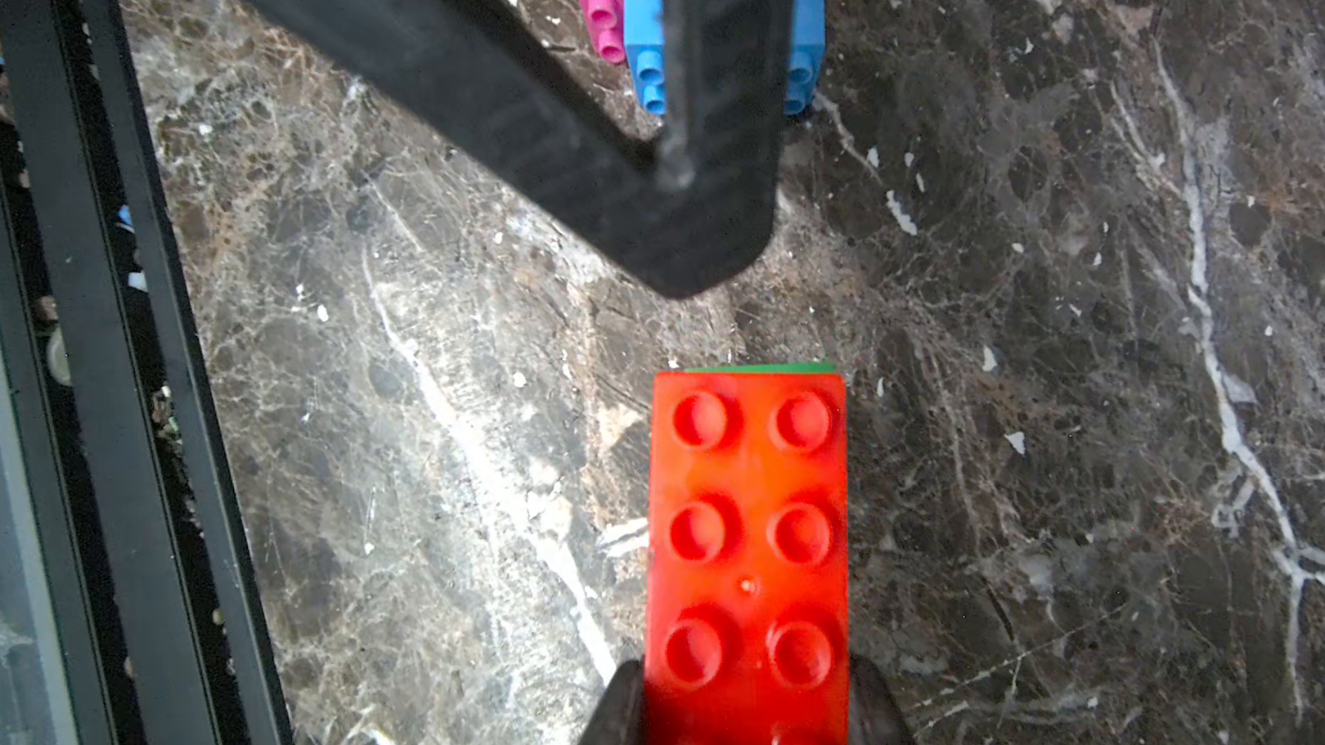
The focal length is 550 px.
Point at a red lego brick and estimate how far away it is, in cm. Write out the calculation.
Pixel: (746, 592)
Edge pixels: (648, 596), (848, 599)
Apparent span = sqrt((848 - 648)^2 + (599 - 596)^2) = 200 px
True span ≈ 2.7 cm
Depth = focal length * true span / apparent span = 550 * 2.7 / 200 = 7.4 cm
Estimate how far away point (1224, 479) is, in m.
0.193
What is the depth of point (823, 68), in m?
0.207
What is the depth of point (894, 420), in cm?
19.1
